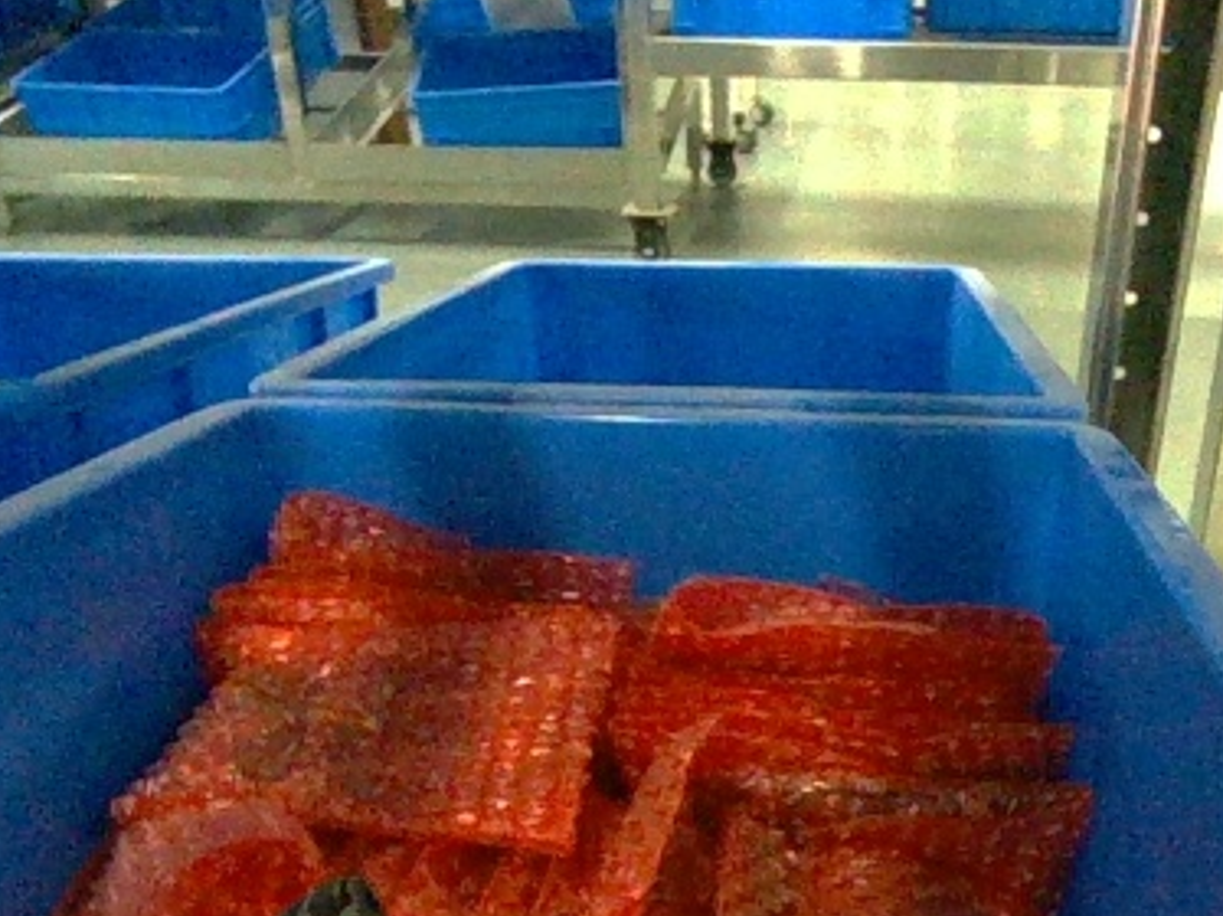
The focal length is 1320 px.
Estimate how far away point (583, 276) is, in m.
0.95
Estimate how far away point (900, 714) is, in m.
0.43
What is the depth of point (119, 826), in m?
0.41
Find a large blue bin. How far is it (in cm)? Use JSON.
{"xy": [583, 332], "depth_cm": 96.9}
